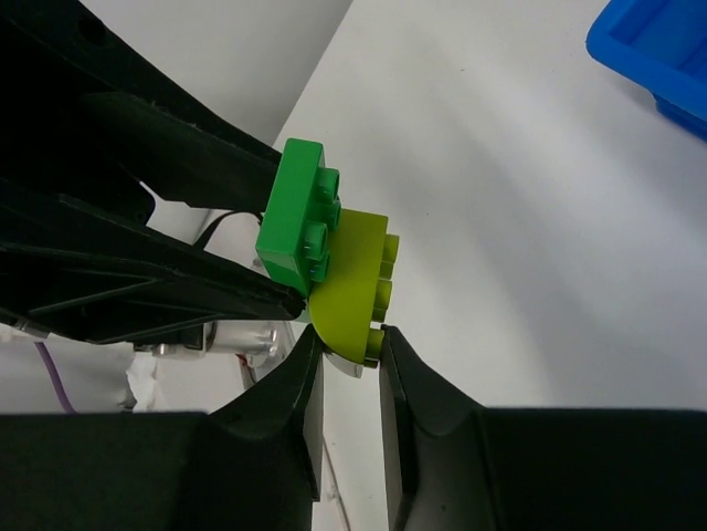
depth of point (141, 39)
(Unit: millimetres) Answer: 567 mm.
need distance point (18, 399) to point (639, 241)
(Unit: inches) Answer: Straight line: 53.9 in.
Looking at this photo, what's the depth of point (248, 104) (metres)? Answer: 0.690 m, roughly.
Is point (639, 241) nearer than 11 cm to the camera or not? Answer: No
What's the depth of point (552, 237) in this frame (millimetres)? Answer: Around 287 mm.
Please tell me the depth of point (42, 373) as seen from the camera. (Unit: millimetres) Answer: Roughly 1054 mm from the viewpoint.
